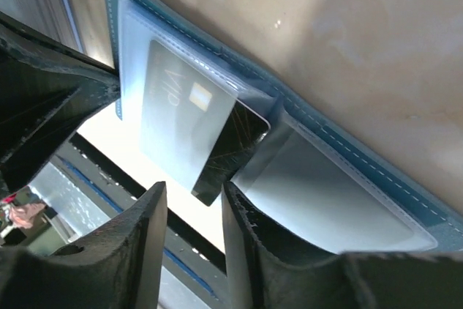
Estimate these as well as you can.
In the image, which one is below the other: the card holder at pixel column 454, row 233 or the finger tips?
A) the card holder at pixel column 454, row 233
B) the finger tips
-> A)
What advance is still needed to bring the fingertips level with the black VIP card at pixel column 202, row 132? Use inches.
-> 0.3 in
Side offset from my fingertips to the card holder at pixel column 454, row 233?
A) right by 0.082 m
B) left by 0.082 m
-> A)
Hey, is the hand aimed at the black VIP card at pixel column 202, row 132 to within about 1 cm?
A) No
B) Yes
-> A)
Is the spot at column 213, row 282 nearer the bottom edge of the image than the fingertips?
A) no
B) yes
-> B)
